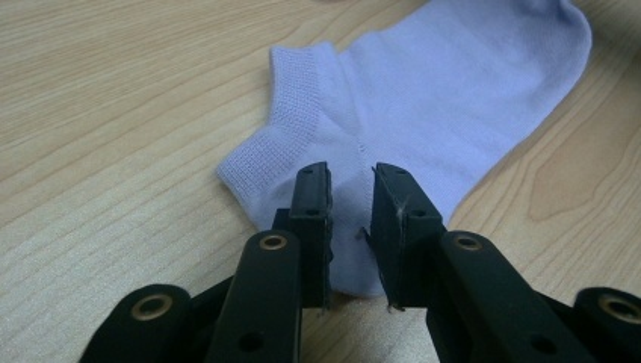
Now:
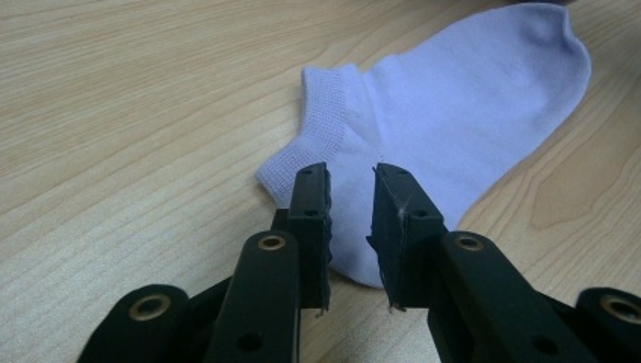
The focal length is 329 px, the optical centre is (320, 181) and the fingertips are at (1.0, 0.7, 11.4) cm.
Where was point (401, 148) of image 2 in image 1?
[384, 136]
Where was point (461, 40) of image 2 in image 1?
[448, 13]
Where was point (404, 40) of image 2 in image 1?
[385, 15]
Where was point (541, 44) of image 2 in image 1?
[536, 15]
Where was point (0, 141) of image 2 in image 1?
out of view
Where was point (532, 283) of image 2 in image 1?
[532, 282]
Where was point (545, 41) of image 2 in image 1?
[540, 11]
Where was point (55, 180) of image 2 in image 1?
out of view
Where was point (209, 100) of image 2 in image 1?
[163, 88]
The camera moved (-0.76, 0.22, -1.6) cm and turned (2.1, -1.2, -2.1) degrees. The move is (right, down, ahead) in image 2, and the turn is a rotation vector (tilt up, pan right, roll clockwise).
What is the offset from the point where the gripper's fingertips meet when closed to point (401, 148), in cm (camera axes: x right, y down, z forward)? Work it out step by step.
Match in image 1: (384, 136)
Lens distortion: small
Corrected for the turn = (384, 136) rotated by (-2.1, 1.2, 2.1) degrees = (392, 151)
Parallax in x = 392 - 401 = -9 px, too small to triangulate
Depth ≈ 14.5 cm
Right of the camera = (x - centre x) × depth / focal length = (401 - 320) × 14.5 / 329 = 3.6 cm
Down from the camera = (y - centre y) × depth / focal length = (148 - 181) × 14.5 / 329 = -1.5 cm
Offset = (right, down, depth) - fingertips = (3.6, -1.5, 14.5) - (1.0, 0.7, 11.4) = (2.6, -2.2, 3.1) cm
Between the fingers? no
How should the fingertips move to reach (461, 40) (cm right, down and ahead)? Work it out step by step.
Match in image 1: (448, 13)
Lens distortion: small
Corrected for the turn = (448, 13) rotated by (-2.1, 1.2, 2.1) degrees = (459, 31)
Parallax in y = 31 - 40 = -9 px, too small to triangulate
Depth ≈ 18.4 cm
Right of the camera ≈ 8.0 cm
Down from the camera ≈ -8.0 cm
Offset = (right, down, depth) - fingertips = (8.0, -8.0, 18.4) - (1.0, 0.7, 11.4) = (7.0, -8.7, 7.0) cm
Between the fingers? no
